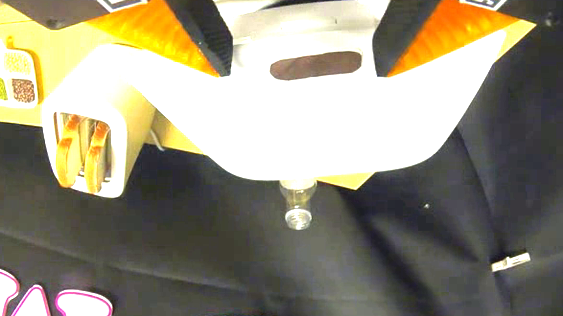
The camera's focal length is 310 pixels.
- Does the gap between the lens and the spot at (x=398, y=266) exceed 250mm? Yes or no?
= Yes
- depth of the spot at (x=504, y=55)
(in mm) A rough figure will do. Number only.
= 756
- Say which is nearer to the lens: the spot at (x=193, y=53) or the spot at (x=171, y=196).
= spot at (x=193, y=53)
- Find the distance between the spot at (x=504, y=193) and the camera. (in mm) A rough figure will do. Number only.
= 680
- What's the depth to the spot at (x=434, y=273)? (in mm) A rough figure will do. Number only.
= 624
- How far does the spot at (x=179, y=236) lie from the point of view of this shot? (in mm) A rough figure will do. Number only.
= 544
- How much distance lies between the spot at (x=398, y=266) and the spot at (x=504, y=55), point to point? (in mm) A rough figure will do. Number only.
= 835
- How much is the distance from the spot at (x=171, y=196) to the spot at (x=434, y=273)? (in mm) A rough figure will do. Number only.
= 637
